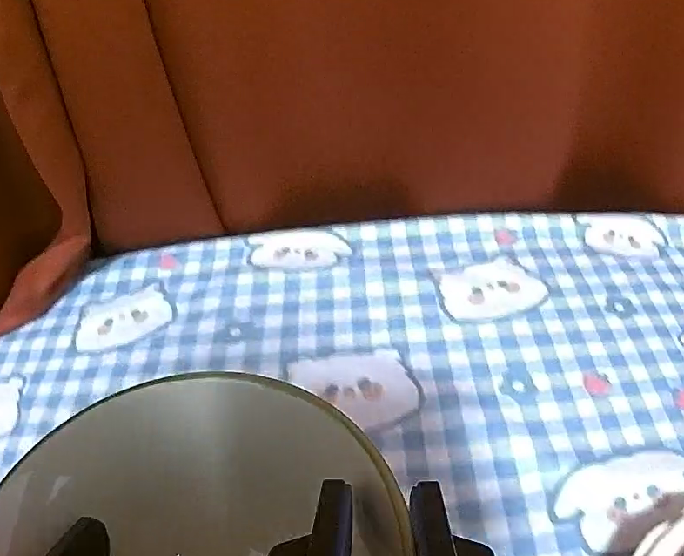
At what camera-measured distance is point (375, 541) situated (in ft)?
0.331

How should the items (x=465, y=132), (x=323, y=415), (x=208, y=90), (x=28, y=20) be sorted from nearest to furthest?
(x=323, y=415) < (x=28, y=20) < (x=208, y=90) < (x=465, y=132)

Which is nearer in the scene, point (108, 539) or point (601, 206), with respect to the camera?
point (108, 539)

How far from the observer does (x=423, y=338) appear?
42.1 cm

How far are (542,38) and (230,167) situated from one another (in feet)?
1.013

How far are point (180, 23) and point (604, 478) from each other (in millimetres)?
466

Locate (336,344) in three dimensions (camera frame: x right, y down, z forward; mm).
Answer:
(-5, 53, 424)

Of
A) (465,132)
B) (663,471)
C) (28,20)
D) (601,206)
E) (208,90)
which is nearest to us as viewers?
(663,471)

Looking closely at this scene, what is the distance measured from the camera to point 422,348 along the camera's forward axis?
1.357 feet

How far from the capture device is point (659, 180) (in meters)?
0.513

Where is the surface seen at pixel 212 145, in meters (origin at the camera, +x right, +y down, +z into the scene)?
(-0.119, -0.125, 0.477)

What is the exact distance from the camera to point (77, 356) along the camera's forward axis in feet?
1.436

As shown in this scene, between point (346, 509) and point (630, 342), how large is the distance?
1.282ft

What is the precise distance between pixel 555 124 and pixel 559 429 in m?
0.298

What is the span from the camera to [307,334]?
435mm

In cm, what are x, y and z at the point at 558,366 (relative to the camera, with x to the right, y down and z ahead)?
(16.8, 6.5, 38.8)

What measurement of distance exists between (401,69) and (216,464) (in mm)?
393

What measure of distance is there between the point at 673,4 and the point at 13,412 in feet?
2.257

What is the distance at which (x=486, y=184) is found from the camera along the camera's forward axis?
20.83 inches

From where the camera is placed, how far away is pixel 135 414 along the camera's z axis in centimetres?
13.6

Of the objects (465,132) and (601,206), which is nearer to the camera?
(465,132)

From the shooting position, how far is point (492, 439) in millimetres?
343

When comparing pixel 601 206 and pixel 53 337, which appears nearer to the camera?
pixel 53 337
